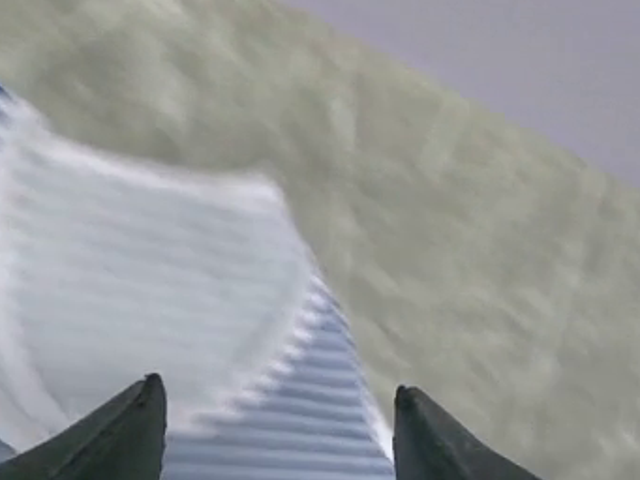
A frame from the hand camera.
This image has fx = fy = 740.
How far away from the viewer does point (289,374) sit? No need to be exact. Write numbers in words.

Thirty-eight centimetres.

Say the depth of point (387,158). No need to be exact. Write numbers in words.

Forty-three centimetres.

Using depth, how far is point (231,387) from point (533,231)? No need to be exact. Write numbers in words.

Twenty-five centimetres.

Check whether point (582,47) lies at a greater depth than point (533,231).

No.

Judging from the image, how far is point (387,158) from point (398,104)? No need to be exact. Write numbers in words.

Three centimetres.

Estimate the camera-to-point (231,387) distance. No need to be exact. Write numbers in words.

Thirty-six centimetres.

